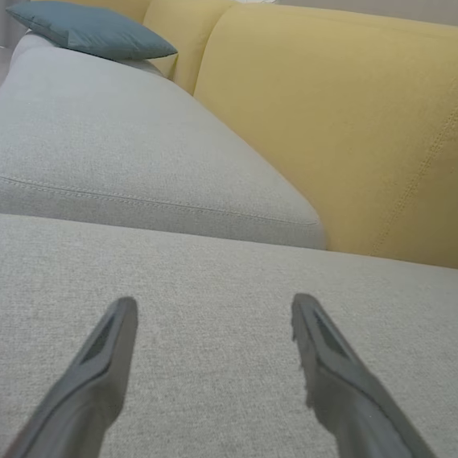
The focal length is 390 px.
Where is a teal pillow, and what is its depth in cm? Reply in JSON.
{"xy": [84, 28], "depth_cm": 135.2}
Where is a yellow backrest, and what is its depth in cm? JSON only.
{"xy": [402, 114], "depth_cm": 59.9}
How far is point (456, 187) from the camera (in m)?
0.598
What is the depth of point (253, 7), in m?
1.204
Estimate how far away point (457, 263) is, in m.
0.708
